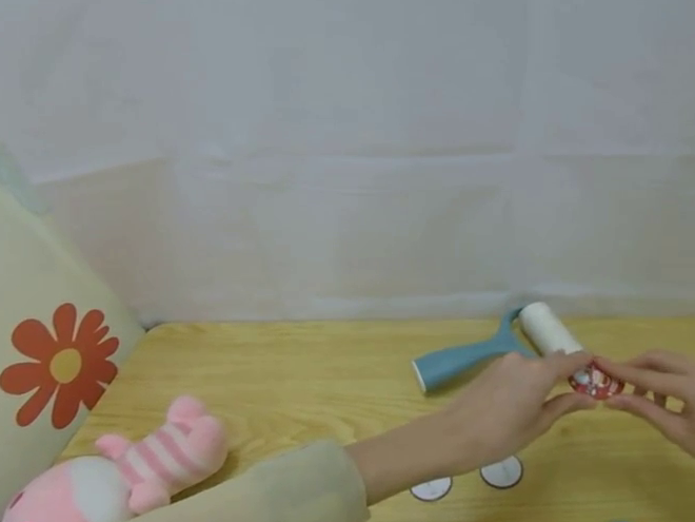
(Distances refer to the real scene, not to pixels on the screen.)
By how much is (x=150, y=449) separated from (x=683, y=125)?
641 mm

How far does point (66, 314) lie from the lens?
25.13 inches

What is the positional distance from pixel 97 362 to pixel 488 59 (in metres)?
0.581

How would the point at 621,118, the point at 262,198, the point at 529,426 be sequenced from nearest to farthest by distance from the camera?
the point at 529,426, the point at 621,118, the point at 262,198

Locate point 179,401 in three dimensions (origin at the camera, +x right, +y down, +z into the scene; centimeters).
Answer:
(-16.8, 16.0, 58.3)

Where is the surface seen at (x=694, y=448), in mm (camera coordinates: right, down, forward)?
(257, 156, 337)

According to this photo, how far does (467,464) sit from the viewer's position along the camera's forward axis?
0.339m

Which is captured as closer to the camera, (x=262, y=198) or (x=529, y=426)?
(x=529, y=426)

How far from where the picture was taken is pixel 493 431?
0.343 metres

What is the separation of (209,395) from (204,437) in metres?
0.122

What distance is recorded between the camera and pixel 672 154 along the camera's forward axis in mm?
502

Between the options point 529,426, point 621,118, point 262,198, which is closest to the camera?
point 529,426

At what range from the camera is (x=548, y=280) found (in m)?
0.621

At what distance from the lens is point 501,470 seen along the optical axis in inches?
19.63

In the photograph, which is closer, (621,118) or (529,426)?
(529,426)

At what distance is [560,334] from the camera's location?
1.969 ft

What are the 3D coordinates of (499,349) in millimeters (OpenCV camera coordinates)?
(181, 117, 594)

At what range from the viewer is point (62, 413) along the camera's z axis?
2.100ft

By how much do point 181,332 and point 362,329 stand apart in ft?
0.793

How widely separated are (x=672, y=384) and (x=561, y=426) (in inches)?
7.82

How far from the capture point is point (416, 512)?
48.6 centimetres

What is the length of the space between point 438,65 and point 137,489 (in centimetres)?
50.7
